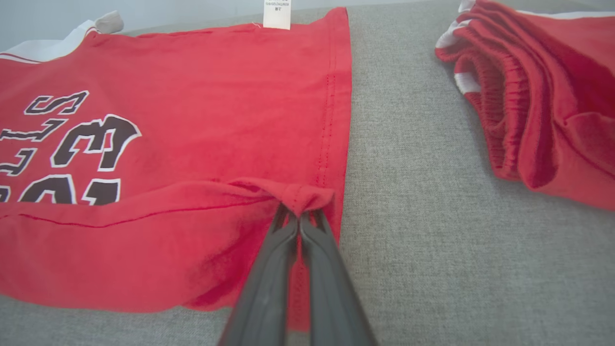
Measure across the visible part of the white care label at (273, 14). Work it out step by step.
Real span ≈ 2.6 cm
Opposite edges: (264, 14), (290, 14)
Span in pixels = 290 - 264 = 26 px
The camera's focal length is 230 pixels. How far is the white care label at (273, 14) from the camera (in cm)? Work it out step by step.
Distance from the camera = focal length · real span / span in pixels = 230 · 2.6 / 26 = 23.0 cm
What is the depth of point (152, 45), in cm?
23.3
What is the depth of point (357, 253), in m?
0.123
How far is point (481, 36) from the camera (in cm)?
14.1
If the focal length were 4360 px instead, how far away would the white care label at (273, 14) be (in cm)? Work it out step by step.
Distance from the camera = focal length · real span / span in pixels = 4360 · 2.6 / 26 = 436.0 cm
